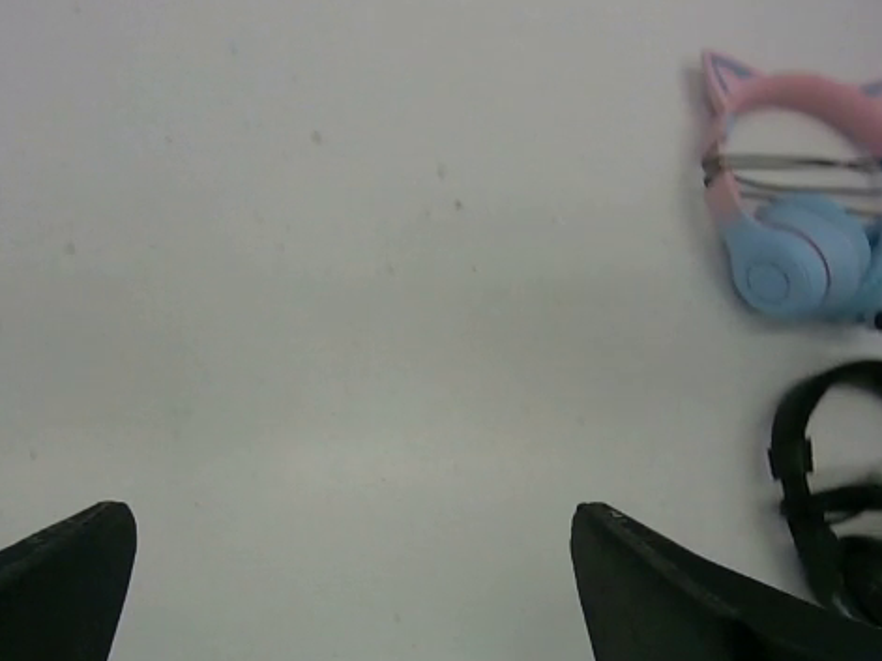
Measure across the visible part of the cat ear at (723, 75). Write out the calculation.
True span ≈ 3.8 cm
Edge pixels: (704, 54), (736, 90)
Span in the image = sqrt((736 - 704)^2 + (90 - 54)^2) = 48 px
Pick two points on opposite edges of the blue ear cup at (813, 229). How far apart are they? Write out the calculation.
True span ≈ 8.2 cm
Edge pixels: (792, 192), (853, 296)
Span in the image = sqrt((853 - 792)^2 + (296 - 192)^2) = 121 px
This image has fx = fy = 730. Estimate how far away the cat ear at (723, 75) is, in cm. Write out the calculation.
Depth = focal length * true span / span in the image = 730 * 3.8 / 48 = 57.8 cm
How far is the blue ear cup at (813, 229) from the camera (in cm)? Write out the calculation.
Depth = focal length * true span / span in the image = 730 * 8.2 / 121 = 49.5 cm
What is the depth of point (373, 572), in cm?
46.6
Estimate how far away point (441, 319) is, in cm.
49.9
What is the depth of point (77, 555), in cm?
12.3
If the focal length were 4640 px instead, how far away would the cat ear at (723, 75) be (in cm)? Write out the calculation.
Depth = focal length * true span / span in the image = 4640 * 3.8 / 48 = 367.3 cm
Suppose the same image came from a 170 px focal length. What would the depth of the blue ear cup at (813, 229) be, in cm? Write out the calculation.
Depth = focal length * true span / span in the image = 170 * 8.2 / 121 = 11.5 cm
